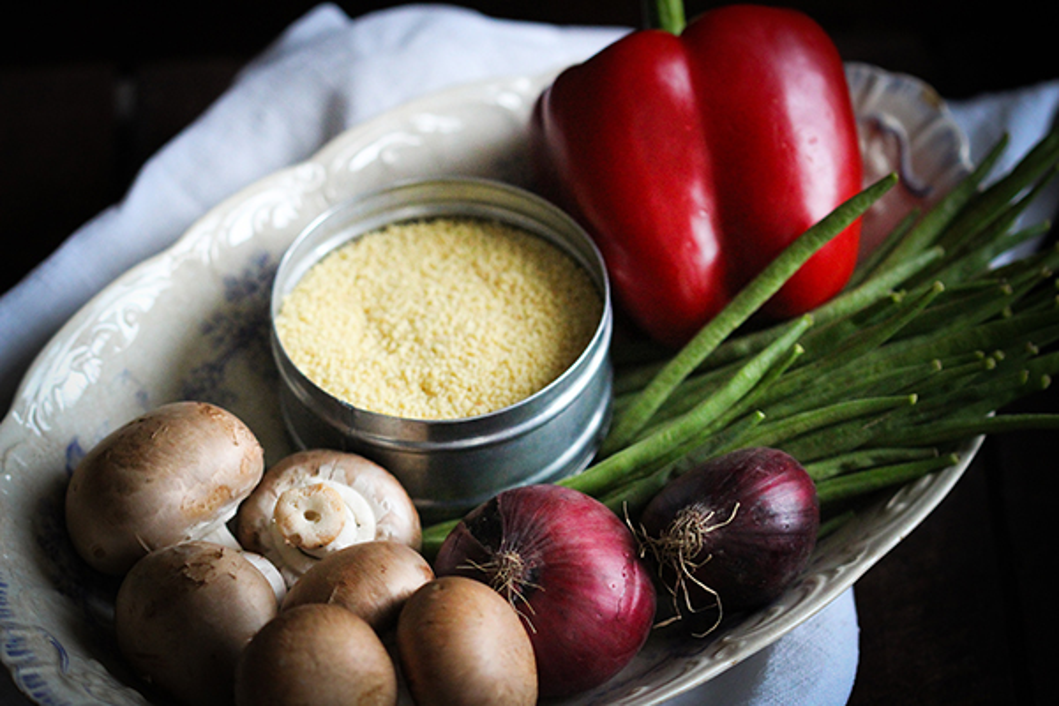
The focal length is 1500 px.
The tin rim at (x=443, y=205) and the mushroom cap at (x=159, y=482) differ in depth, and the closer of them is the mushroom cap.
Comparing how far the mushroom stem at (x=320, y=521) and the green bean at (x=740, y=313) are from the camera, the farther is the green bean.
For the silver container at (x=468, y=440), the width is 10.1 cm.
